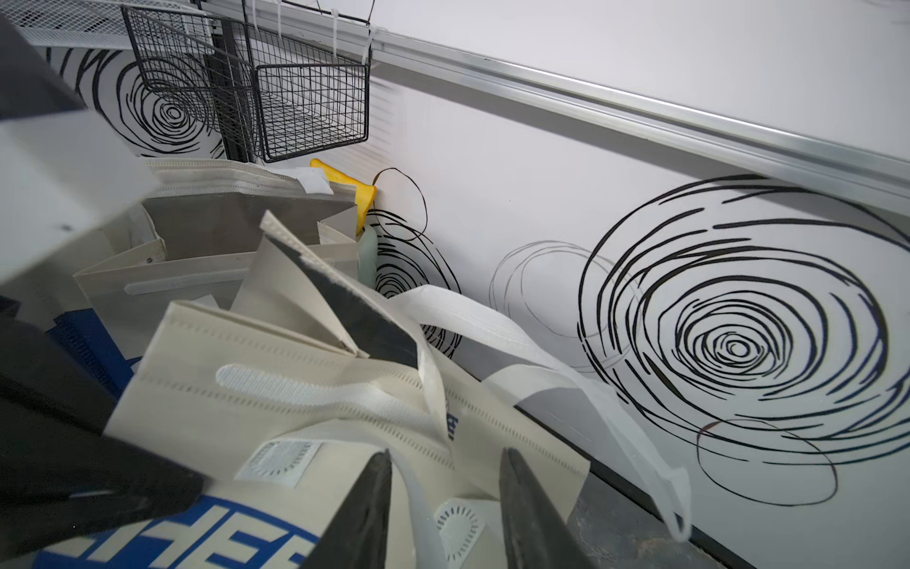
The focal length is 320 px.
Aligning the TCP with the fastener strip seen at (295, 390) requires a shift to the left.
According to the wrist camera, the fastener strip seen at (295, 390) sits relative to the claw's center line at 3 millimetres up.
